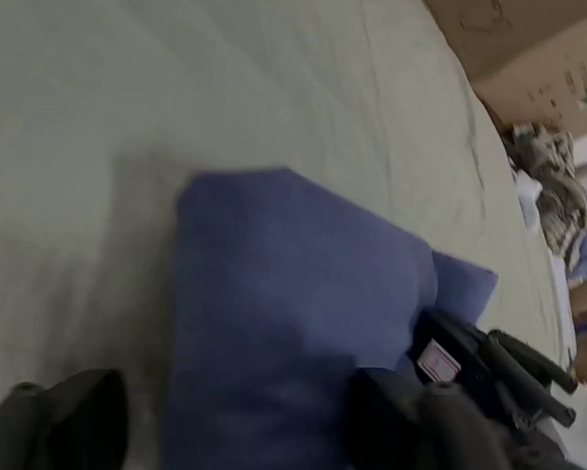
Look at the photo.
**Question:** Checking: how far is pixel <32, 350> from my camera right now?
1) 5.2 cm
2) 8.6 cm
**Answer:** 2)

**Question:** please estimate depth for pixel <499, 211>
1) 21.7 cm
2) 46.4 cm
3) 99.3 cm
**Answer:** 2)

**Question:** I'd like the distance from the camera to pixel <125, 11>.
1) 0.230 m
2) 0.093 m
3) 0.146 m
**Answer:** 3)

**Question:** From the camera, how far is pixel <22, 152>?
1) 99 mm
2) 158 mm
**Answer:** 1)

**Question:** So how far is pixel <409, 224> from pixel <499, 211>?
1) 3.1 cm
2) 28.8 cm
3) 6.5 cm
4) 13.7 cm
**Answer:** 2)

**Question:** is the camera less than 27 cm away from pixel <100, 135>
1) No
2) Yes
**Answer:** 2)

